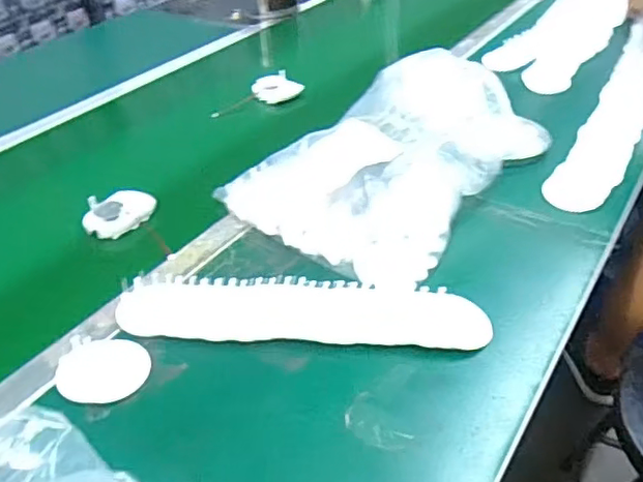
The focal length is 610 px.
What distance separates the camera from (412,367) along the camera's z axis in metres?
0.52

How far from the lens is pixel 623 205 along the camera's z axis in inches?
27.18

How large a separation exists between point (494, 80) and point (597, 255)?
0.23 m

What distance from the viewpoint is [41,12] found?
215.0 centimetres

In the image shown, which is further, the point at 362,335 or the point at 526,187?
the point at 526,187

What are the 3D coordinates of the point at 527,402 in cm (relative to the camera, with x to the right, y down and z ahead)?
(16.3, 12.9, 48.5)

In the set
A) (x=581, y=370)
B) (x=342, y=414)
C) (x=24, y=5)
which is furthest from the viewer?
(x=24, y=5)

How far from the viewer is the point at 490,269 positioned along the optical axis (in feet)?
2.04

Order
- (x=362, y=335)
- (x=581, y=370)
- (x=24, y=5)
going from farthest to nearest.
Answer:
(x=24, y=5) → (x=581, y=370) → (x=362, y=335)

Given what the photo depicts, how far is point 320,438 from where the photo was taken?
0.46 meters

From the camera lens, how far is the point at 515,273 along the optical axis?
621 millimetres

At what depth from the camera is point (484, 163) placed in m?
0.69

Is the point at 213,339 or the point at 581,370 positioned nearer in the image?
the point at 213,339

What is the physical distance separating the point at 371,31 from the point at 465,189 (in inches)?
44.52

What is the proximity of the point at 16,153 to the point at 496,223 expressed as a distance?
0.55m

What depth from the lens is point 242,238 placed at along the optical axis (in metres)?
0.67

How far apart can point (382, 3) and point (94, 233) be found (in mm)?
1237

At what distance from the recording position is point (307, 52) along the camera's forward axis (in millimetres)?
1430

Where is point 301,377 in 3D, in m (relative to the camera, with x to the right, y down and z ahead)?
(-0.016, 0.113, 0.507)

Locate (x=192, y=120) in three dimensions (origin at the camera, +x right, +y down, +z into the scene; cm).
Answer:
(-18.4, -17.2, 87.0)

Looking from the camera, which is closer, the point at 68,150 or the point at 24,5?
the point at 68,150

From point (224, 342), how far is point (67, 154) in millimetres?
342

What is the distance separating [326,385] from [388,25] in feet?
4.55
